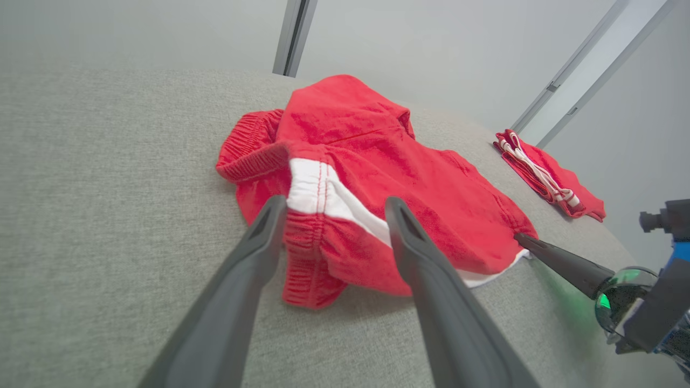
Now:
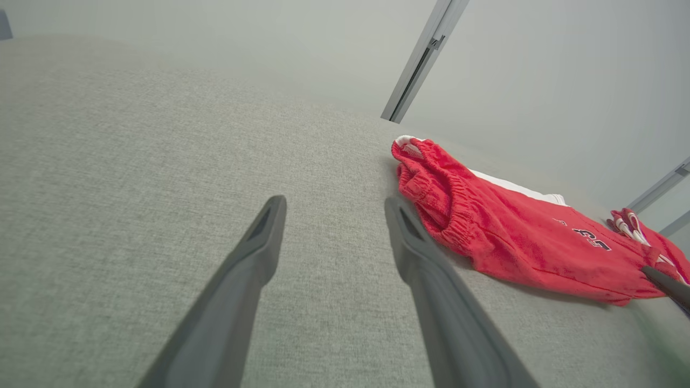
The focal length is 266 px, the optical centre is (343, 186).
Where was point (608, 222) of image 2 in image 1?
[494, 145]
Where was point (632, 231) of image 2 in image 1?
[514, 150]
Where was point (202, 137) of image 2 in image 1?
out of view
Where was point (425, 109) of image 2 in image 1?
[320, 54]
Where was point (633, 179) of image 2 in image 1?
[518, 100]
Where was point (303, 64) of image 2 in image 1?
[156, 12]
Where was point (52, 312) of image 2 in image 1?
out of view
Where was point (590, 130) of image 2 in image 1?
[479, 59]
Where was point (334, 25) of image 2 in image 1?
out of view
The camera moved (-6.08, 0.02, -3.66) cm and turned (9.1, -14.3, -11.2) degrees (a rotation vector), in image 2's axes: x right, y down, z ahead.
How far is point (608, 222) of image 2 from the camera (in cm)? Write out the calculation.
Same point in image 1: (494, 145)
Lens distortion: too large to triangulate
Depth by eye ~ 44.6 cm
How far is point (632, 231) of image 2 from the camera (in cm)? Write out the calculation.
Same point in image 1: (514, 150)
Lens distortion: too large to triangulate
Depth by eye ~ 41.0 cm
